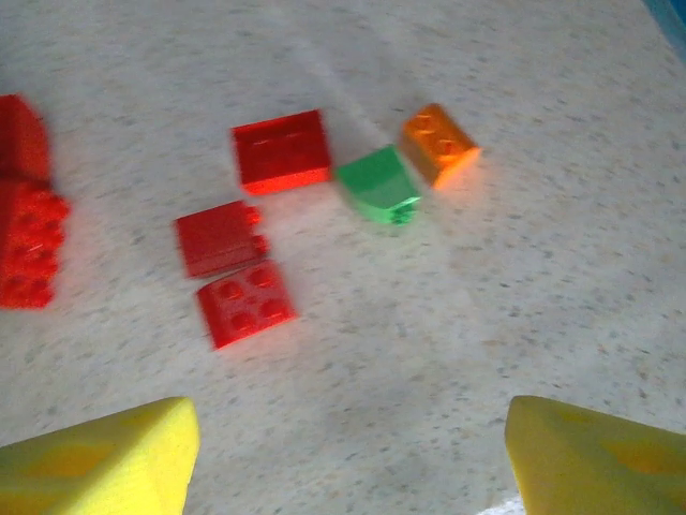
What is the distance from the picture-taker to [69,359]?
0.739 feet

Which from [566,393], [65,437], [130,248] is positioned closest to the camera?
[65,437]

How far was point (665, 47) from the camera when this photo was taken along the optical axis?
0.230 metres

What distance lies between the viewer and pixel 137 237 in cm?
23.2

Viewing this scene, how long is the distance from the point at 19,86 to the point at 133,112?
0.241ft

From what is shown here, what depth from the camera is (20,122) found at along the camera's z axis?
0.723 feet

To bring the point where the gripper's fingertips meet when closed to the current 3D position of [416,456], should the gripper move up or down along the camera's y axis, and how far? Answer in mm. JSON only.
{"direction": "down", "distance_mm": 63}

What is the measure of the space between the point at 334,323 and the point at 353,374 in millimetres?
28

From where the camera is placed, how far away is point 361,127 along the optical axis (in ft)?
0.765

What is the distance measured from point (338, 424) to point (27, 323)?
0.179 m

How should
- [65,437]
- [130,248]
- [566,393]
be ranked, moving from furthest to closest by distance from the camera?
[130,248] → [566,393] → [65,437]

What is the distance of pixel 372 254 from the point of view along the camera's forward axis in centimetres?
22.4

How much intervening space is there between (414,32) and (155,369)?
236mm

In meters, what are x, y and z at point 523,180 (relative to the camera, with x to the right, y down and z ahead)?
(0.096, -0.044, 0.224)

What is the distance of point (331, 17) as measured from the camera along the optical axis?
243 mm

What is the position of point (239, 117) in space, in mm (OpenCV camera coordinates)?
(-60, -82, 238)

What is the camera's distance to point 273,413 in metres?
0.216

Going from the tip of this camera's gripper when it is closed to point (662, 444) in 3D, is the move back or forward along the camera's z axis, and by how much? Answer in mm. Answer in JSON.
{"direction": "back", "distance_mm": 24}

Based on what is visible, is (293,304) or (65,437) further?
(293,304)

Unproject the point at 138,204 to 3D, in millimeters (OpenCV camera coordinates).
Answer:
(-116, -32, 234)

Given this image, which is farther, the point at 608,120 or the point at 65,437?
the point at 608,120

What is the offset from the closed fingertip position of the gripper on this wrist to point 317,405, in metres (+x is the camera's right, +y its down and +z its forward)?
(-0.015, 0.039, 0.122)

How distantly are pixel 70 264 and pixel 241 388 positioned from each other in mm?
119

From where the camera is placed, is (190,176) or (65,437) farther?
(190,176)

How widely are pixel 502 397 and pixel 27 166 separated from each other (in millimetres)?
275

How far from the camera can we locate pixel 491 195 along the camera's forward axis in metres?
0.224

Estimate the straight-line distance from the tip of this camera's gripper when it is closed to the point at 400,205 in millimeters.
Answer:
122
